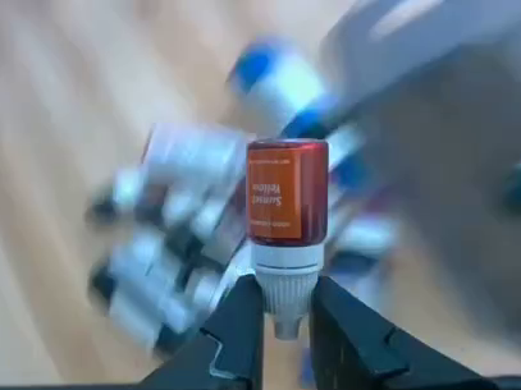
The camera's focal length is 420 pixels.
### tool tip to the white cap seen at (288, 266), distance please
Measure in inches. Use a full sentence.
Distance from the claw tips to the white cap seen at (288, 266) is estimated at 0.7 in.

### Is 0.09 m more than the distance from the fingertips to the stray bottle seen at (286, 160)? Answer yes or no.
yes

